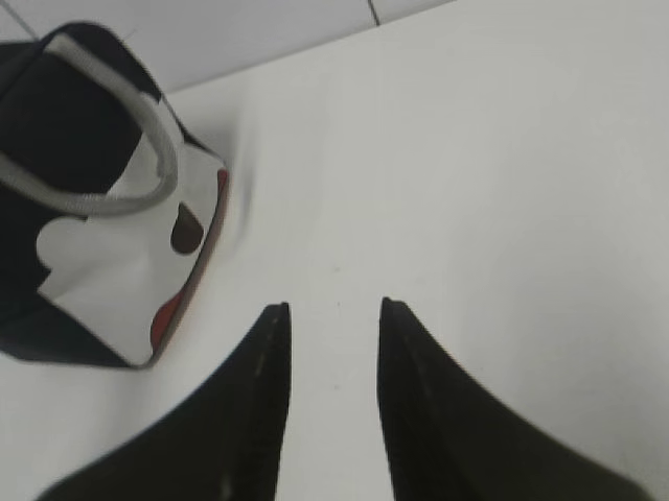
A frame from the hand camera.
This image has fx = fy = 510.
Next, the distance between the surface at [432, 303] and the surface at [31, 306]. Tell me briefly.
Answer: Around 10.7 in, point to point.
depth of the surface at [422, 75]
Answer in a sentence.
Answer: The depth is 20.2 in.
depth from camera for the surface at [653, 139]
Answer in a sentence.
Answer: I'd say 14.6 in.
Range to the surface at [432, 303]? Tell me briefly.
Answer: 14.2 in or so.
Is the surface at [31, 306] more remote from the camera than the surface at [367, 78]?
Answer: no
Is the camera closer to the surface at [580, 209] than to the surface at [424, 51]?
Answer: yes
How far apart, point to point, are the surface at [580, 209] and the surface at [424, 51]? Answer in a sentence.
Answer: The distance is about 10.1 in.
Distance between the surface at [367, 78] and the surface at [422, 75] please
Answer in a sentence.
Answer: I'd say 2.5 in.
